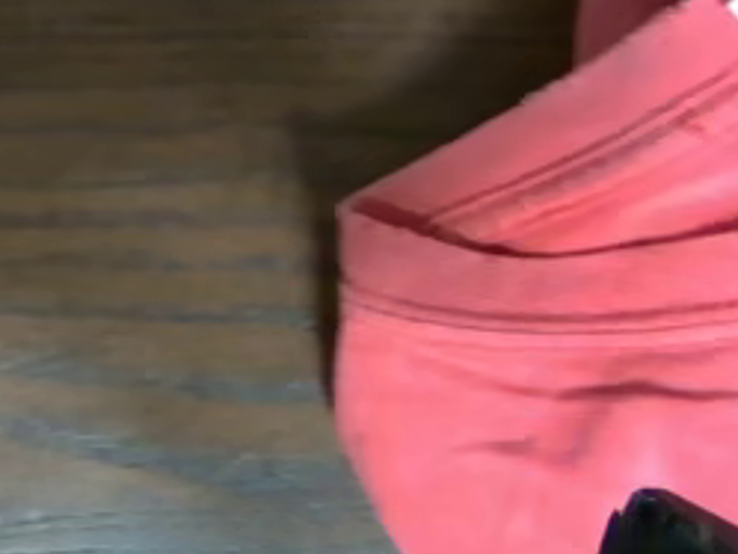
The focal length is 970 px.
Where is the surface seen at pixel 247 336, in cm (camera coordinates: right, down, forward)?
(-2.7, 1.3, 21.5)

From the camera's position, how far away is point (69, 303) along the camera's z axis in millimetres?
207

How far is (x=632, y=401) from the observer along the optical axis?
213 mm

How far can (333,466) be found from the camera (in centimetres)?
21.7

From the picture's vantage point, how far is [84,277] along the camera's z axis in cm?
20.8

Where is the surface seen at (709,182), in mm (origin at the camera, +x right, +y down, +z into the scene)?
(62, -18, 196)

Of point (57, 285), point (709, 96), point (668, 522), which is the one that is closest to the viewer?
point (668, 522)

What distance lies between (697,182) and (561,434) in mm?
57

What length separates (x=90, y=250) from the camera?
0.21 metres

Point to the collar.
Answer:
[677, 265]

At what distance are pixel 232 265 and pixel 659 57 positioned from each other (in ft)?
0.31

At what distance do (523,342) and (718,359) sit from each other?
0.04 meters

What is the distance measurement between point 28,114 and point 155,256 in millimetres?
44

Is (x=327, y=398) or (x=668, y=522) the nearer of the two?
(x=668, y=522)

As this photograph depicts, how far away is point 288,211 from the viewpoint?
21.8cm

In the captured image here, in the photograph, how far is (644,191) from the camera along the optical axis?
199 millimetres

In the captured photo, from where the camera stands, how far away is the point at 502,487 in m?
0.21
